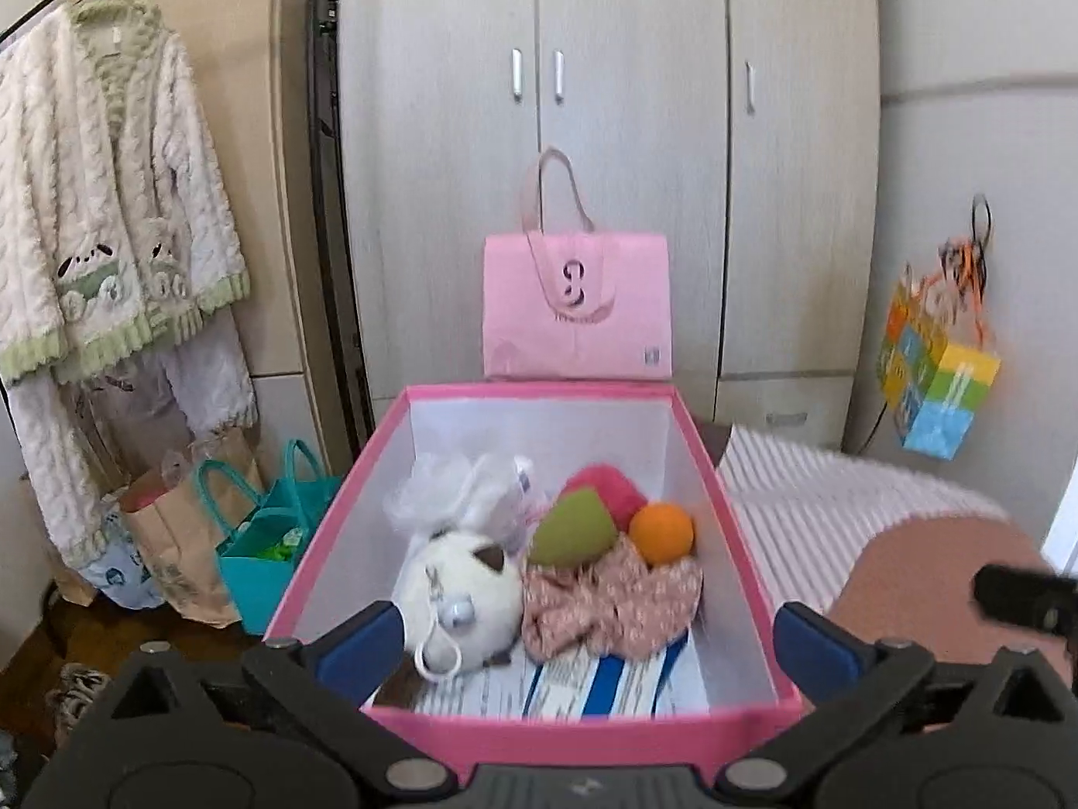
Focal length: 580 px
**Question:** If the robot pushed the white plush toy sideways toward the orange ball, would it push to the left or right, as seen by the camera?
**Answer:** right

**Question:** Which side edge of the image, left or right, would the teal bag near (267, 529) reach first if pushed sideways along the shortest route out?
**Answer:** left

